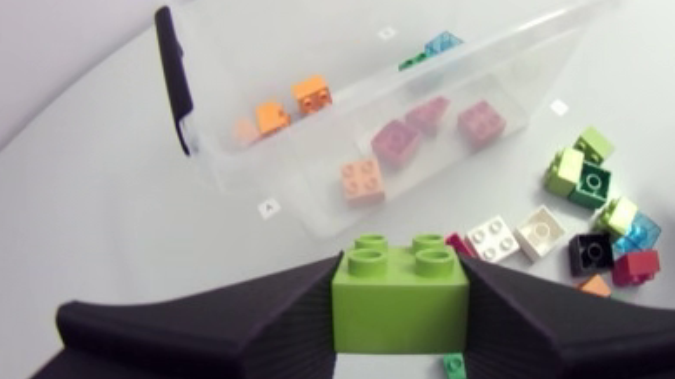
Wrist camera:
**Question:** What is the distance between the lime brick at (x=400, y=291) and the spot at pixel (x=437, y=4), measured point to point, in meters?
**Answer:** About 0.360 m

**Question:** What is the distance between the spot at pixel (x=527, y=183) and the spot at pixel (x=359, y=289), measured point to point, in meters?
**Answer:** About 0.275 m

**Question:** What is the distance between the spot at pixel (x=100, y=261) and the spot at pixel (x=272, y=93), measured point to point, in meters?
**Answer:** About 0.253 m

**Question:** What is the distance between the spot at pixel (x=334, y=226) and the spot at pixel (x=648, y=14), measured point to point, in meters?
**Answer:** About 0.501 m

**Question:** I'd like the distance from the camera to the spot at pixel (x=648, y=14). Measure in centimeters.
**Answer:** About 37.5 cm

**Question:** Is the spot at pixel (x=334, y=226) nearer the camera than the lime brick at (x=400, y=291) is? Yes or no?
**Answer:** No

